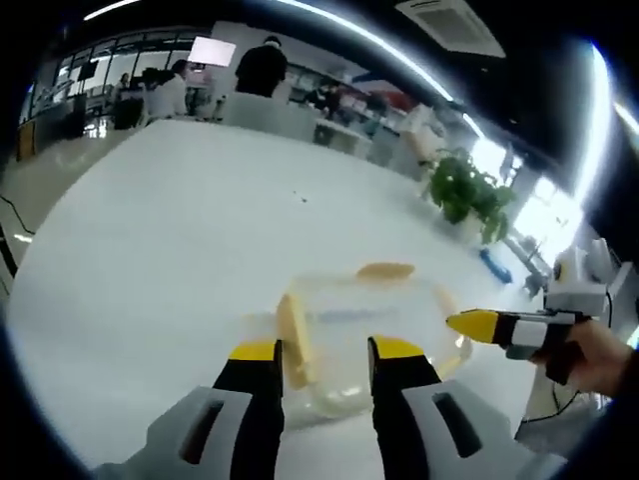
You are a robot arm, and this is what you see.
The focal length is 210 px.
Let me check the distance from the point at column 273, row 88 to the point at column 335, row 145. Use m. It's about 1.48 metres.
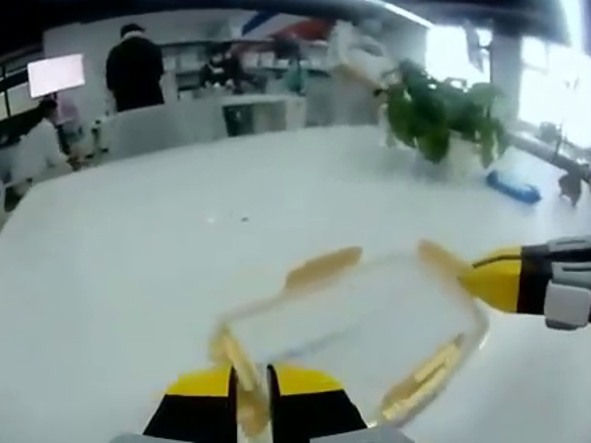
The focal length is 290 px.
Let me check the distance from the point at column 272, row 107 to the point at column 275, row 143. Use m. It's about 2.08 metres.
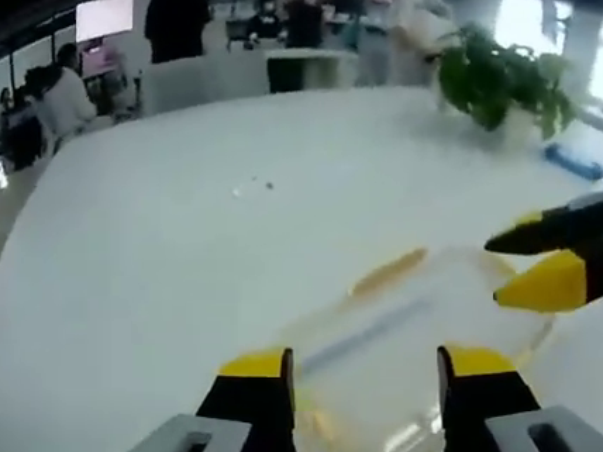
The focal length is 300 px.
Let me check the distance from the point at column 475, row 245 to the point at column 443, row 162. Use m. It's about 0.25 metres.
